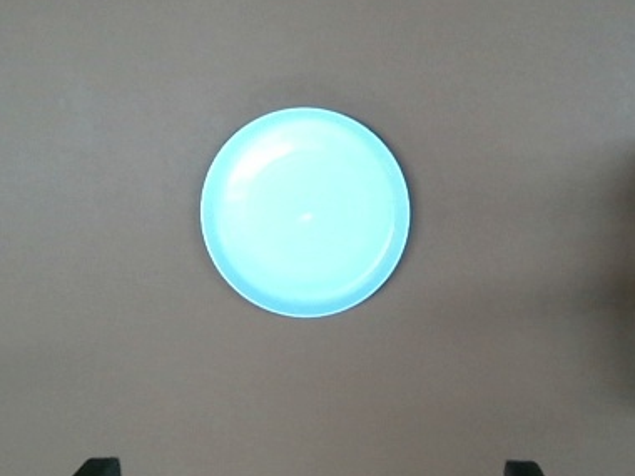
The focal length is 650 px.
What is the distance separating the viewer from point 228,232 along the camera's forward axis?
59.2cm

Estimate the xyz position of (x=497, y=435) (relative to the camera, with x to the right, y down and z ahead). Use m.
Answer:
(0.170, 0.187, 0.600)

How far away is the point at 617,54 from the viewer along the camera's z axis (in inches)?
21.83

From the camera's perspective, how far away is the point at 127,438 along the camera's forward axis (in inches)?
24.86

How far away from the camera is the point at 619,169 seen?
564mm

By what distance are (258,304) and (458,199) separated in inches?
8.06

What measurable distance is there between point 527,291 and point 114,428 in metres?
0.41

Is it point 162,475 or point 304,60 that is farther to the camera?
point 162,475

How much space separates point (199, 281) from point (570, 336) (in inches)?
13.68

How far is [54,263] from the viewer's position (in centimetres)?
61.9

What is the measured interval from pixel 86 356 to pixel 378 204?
0.31 metres

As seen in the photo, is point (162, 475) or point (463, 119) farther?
point (162, 475)

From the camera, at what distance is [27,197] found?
61.4 centimetres

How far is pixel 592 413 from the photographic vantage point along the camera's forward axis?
1.936ft

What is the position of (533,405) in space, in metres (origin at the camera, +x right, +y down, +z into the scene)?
(0.203, 0.157, 0.594)

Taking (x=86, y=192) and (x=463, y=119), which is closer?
(x=463, y=119)

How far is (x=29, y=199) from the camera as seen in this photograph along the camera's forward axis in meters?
0.61

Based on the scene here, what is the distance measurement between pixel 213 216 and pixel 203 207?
0.01 metres

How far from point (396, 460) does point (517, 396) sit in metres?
0.13

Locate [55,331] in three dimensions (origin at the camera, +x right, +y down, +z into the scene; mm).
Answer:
(-248, 89, 626)

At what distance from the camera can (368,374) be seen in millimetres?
604
